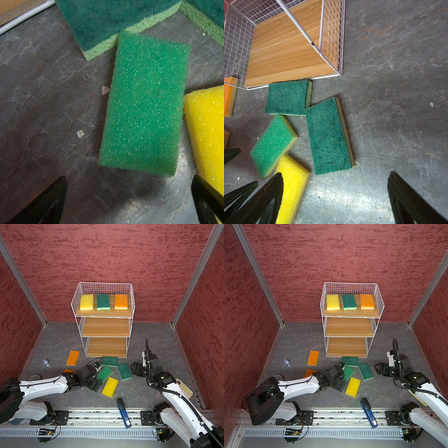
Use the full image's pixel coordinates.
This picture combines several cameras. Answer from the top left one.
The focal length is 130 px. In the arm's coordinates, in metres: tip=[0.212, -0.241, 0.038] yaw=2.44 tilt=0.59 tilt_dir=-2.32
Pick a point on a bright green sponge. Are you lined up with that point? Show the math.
Bright green sponge: at (145, 104)
Spot straight below the gripper: (126, 169)
Offset right in the image: about 0.016 m
Offset up in the image: about 0.058 m
Image right, in the arm's axes = (cos(yaw), sin(yaw)) = (cos(2.44), sin(2.44)) = (-0.764, 0.645)
Image up, in the arm's axes = (-sin(yaw), cos(yaw)) = (-0.645, -0.764)
Move = offset right * image right + offset up * image up = 0.016 * (-0.764, 0.645) + 0.058 * (-0.645, -0.764) = (-0.050, -0.034) m
Target = tip + move = (0.212, -0.241) + (-0.050, -0.034) = (0.162, -0.275) m
Length of the move = sqrt((-0.050)^2 + (-0.034)^2) = 0.060 m
Lined up (within 0.02 m)? 0.060 >= 0.02, so no
